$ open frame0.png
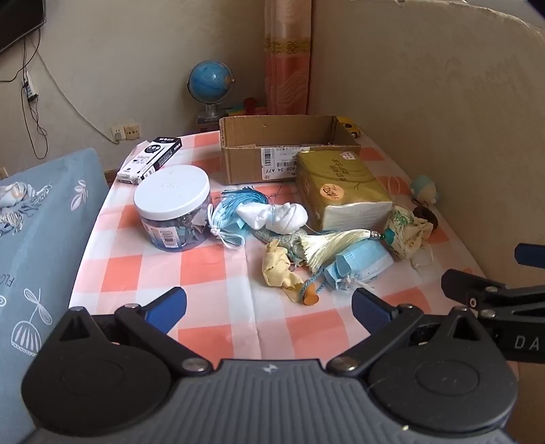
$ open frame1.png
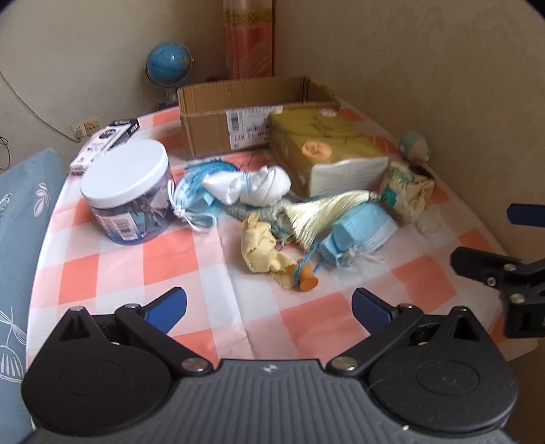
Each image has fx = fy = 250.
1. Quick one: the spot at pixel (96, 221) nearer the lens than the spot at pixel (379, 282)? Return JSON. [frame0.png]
{"value": false}
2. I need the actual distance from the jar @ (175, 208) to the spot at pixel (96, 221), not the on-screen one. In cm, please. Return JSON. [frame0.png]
{"value_cm": 19.6}
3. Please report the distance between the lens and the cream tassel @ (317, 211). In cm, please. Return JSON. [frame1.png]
{"value_cm": 22.9}
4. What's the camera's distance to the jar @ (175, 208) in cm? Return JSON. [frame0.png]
{"value_cm": 26.6}
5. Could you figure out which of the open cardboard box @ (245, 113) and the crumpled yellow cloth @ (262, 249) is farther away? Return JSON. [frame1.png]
{"value": "open cardboard box"}
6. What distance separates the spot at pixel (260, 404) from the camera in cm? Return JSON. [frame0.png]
{"value_cm": 4.7}
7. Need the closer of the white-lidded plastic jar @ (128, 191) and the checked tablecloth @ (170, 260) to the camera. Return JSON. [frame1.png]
{"value": "white-lidded plastic jar"}
